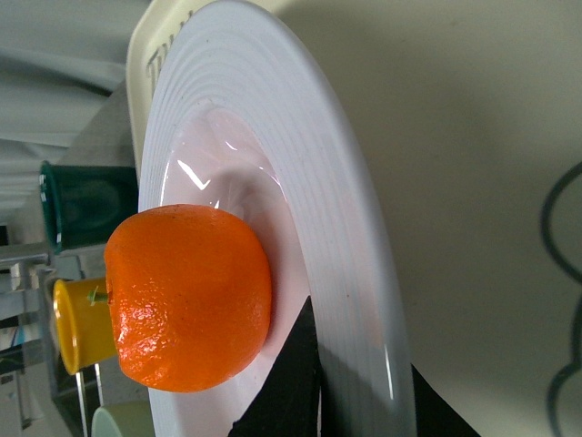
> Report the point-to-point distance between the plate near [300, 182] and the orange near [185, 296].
6.7cm
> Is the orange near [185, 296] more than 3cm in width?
yes
